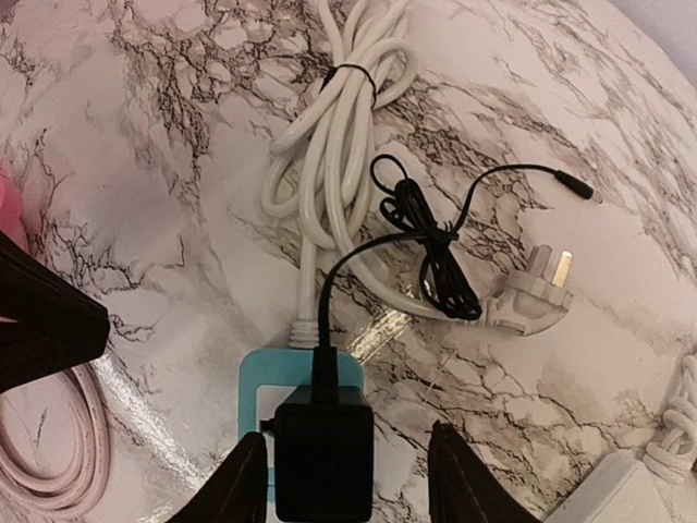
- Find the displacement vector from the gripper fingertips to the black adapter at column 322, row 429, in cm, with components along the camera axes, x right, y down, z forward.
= (-0.5, -0.8, -0.4)
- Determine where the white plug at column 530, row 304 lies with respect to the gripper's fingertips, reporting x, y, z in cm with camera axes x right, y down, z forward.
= (8.5, -3.1, 6.0)
